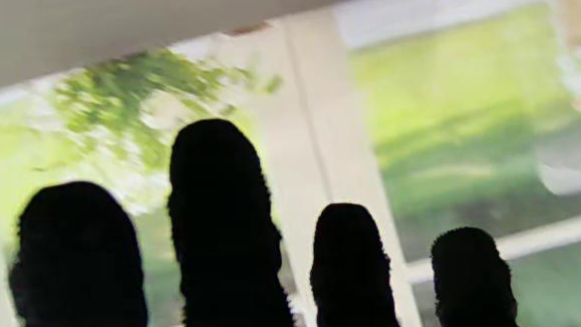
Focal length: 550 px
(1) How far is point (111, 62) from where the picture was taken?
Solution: 45.1 cm.
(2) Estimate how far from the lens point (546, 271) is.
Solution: 37.3 cm.
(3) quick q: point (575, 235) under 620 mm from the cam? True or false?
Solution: True.
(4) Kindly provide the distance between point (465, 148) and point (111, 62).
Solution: 28.2 cm.
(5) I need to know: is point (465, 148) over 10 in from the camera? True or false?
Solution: True.
